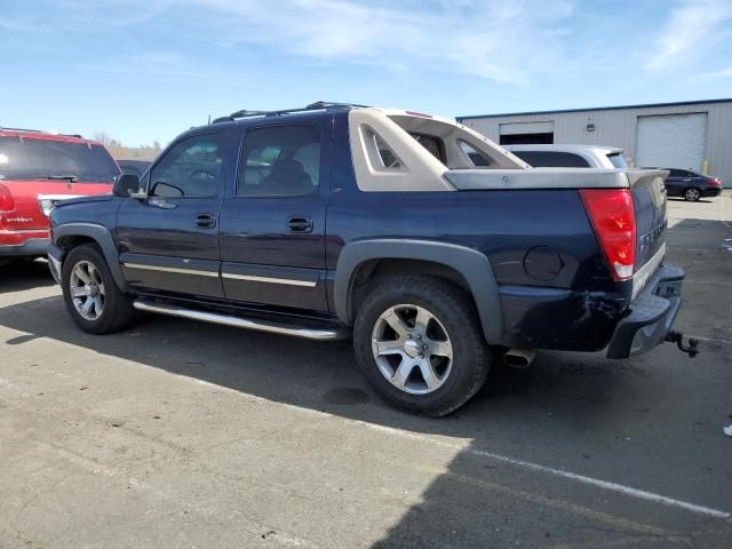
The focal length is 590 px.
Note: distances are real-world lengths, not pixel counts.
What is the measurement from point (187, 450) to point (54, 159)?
6314 mm

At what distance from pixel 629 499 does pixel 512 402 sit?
119 cm

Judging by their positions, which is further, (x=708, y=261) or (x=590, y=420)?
(x=708, y=261)

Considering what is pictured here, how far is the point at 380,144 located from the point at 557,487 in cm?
232

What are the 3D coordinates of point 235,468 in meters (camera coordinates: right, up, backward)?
(-0.69, -1.02, -3.11)

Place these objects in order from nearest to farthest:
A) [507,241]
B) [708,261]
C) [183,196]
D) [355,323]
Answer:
[507,241], [355,323], [183,196], [708,261]

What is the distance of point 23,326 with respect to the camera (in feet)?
19.4

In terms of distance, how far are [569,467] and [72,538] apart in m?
2.37

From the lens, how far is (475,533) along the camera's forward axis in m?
2.52

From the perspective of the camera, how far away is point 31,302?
698 centimetres

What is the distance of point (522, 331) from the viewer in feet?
10.7

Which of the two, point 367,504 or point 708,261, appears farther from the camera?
point 708,261

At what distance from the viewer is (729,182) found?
33.1 metres

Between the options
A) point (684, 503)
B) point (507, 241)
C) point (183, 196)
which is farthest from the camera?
point (183, 196)

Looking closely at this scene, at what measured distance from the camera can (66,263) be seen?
18.5 feet

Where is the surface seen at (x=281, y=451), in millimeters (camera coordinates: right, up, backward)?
(-467, -983, -3281)

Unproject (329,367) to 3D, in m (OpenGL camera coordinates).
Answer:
(-0.28, -0.73, -4.61)

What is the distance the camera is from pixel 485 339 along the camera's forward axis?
11.3 ft

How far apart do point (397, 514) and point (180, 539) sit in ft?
3.12

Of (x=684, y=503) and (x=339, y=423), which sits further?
(x=339, y=423)

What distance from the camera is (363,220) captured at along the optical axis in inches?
145

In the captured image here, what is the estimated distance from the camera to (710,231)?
1359cm

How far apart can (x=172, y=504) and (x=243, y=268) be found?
1.90m
